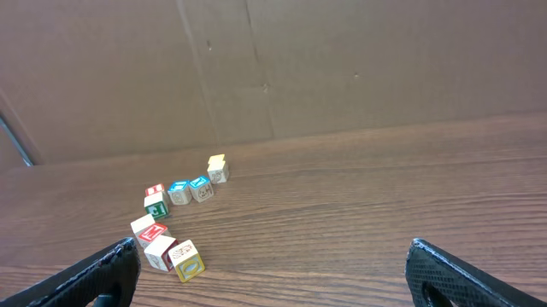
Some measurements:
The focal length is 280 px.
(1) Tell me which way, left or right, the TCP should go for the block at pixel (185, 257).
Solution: left
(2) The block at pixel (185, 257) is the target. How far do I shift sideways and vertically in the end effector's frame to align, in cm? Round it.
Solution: left by 10 cm, then down by 17 cm
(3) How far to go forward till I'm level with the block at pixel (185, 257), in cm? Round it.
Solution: 17 cm
